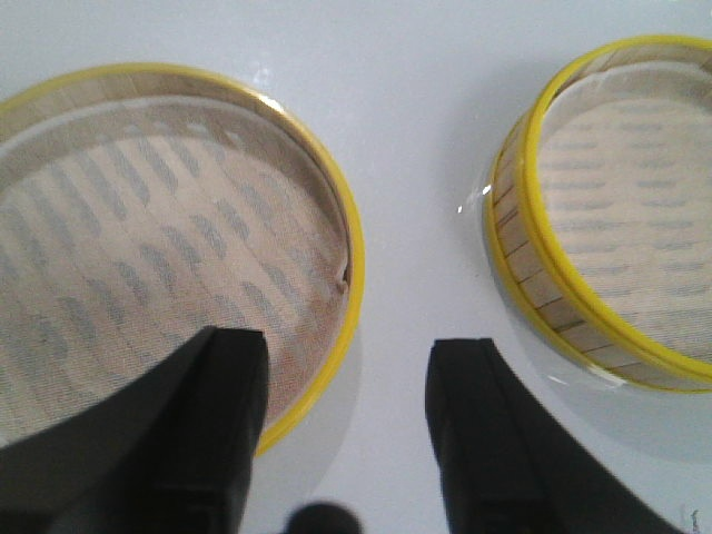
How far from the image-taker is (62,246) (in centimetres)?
29.6

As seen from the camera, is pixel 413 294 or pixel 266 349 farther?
pixel 413 294

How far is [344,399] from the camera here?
0.318m

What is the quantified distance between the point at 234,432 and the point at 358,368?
0.244 meters

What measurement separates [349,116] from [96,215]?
175 millimetres

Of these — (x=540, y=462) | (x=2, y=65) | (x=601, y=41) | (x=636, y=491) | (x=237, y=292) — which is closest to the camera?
(x=540, y=462)

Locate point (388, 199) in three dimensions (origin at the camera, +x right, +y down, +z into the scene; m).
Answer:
(0.021, -0.028, 0.363)

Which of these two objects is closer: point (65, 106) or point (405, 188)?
point (65, 106)

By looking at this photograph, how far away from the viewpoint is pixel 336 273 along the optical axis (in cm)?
30.5

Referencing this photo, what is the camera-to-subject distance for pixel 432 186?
14.57 inches

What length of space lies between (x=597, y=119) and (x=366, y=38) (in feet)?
0.565

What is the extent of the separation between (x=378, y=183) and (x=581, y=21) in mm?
221

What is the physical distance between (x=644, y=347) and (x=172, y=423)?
0.262 m

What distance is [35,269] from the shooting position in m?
0.291

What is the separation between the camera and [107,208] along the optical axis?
306 millimetres

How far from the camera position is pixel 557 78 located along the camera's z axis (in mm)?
330

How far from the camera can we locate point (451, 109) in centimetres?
39.2

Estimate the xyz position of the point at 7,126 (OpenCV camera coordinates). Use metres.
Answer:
(-0.184, -0.061, 0.289)

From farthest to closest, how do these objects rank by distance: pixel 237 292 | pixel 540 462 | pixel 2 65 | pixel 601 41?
1. pixel 601 41
2. pixel 2 65
3. pixel 237 292
4. pixel 540 462

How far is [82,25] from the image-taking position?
0.377m

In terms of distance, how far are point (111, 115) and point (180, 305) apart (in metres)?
0.120

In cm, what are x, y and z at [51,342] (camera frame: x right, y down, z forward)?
(-15.5, 5.1, 27.9)
